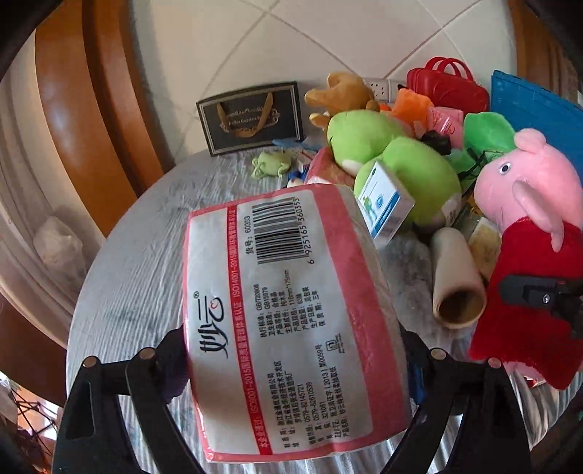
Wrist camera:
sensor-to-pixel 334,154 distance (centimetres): 28.5
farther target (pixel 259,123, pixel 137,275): pixel 259,123
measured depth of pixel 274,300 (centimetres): 8.1
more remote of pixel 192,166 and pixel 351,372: pixel 192,166
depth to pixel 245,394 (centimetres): 6.5
